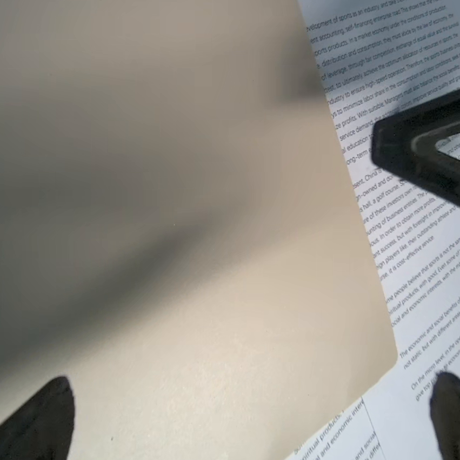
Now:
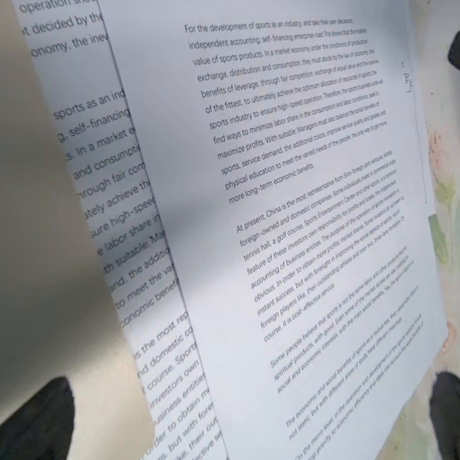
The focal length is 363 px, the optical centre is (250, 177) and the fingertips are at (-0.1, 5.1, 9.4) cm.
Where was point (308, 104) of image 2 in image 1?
[393, 77]
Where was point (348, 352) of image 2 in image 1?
[454, 297]
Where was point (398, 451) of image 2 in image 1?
out of view
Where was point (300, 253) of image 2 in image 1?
[398, 210]
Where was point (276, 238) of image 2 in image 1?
[375, 198]
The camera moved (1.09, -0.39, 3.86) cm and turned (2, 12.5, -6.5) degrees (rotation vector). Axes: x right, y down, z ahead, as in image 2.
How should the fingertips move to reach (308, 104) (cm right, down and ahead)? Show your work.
In image 1: (393, 77)
Lens distortion: small
Without the rotation = (393, 77) rotated by (-2, -12.5, 6.5) degrees = (316, 107)
Parallax in x = 316 − 308 = 8 px, too small to triangulate
Depth ≈ 19.8 cm
Right of the camera ≈ 3.2 cm
Down from the camera ≈ -3.8 cm
From the fingertips = (right, down, depth) − fingertips = (3.2, -3.8, 19.8) − (-0.1, 5.1, 9.4) = (3.3, -8.9, 10.4) cm
Between the fingers? no
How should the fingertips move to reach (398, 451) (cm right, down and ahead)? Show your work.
In image 1: out of view, so can't triangulate
Depth ≈ 24.3 cm
Right of the camera ≈ 10.1 cm
Down from the camera ≈ 17.1 cm
From the fingertips = (right, down, depth) − fingertips = (10.1, 17.1, 24.3) − (-0.1, 5.1, 9.4) = (10.2, 12.0, 14.9) cm
Between the fingers? no
